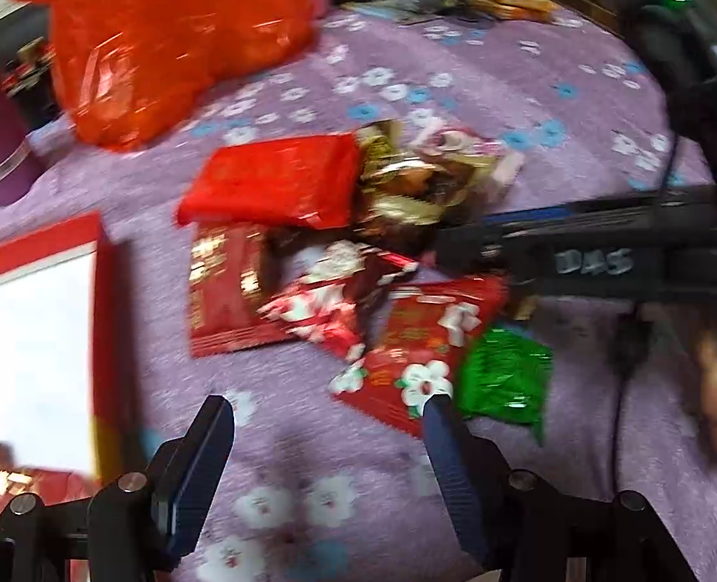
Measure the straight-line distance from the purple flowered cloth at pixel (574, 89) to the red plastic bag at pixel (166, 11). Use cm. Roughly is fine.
37cm.
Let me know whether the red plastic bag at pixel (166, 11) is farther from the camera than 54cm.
No.
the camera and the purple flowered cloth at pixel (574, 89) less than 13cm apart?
No.
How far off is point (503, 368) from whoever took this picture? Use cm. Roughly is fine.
15cm.
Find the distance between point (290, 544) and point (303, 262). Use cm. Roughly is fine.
13cm.
